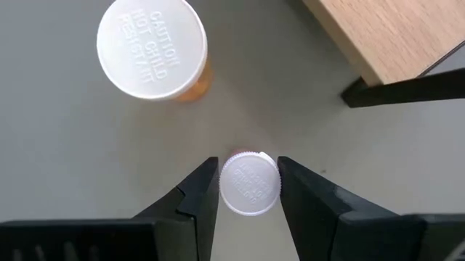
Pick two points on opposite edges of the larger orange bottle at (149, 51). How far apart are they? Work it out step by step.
Actual span: about 4.4 cm
Edges: (97, 51), (207, 51)
Apparent span = 207 - 97 = 110 px
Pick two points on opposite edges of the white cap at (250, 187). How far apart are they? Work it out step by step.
Actual span: about 2.7 cm
Edges: (250, 151), (250, 215)
Apparent span = 215 - 151 = 64 px
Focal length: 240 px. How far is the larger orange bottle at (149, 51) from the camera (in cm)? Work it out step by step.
Depth = focal length * actual span / apparent span = 240 * 4.4 / 110 = 9.6 cm
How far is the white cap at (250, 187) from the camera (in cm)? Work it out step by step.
Depth = focal length * actual span / apparent span = 240 * 2.7 / 64 = 10.1 cm
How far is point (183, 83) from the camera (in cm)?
9.4
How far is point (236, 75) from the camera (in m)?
0.17
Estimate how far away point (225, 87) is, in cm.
16.8
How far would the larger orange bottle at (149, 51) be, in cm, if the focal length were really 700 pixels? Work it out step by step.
Depth = focal length * actual span / apparent span = 700 * 4.4 / 110 = 28.0 cm
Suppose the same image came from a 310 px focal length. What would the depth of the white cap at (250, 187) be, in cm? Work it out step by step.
Depth = focal length * actual span / apparent span = 310 * 2.7 / 64 = 13.1 cm
